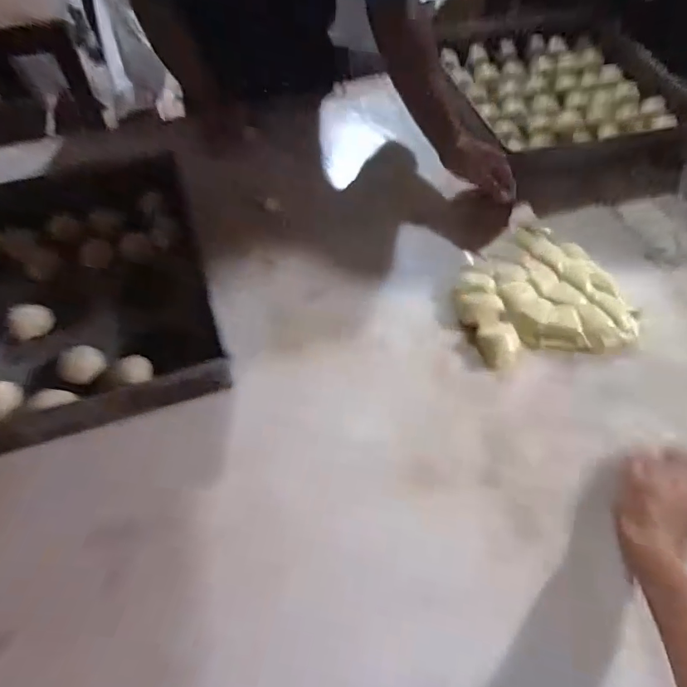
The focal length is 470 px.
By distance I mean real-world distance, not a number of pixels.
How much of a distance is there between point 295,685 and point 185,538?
17.1 centimetres

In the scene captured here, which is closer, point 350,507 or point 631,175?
point 350,507

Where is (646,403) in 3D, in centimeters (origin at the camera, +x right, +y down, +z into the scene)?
(36.0, 7.1, 55.7)

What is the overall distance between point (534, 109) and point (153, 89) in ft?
7.036

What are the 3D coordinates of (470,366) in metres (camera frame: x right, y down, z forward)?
(0.163, 0.029, 0.600)

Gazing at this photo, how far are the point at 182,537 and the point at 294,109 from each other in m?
0.978

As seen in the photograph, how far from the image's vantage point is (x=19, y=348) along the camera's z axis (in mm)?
600

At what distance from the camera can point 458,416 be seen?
22.39 inches

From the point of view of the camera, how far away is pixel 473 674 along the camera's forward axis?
42.4 centimetres

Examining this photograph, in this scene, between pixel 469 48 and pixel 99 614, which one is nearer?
pixel 99 614

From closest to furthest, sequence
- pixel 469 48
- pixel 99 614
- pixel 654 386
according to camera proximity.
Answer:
pixel 99 614, pixel 654 386, pixel 469 48

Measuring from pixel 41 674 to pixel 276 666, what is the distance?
19.9 cm

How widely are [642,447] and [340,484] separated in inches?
13.34

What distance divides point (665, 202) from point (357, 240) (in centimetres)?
53.0

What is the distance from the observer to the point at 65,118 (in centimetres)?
163.5

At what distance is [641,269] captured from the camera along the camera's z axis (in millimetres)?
679

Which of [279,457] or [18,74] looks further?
[18,74]

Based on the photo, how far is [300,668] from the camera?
436 mm

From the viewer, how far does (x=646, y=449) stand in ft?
1.702

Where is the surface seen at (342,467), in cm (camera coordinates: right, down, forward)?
(-0.1, 14.5, 54.7)

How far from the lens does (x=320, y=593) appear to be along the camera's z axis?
0.474 meters

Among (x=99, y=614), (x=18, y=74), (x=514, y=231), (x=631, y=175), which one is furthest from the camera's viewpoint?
(x=18, y=74)

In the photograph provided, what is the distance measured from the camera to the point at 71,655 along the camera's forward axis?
408 millimetres
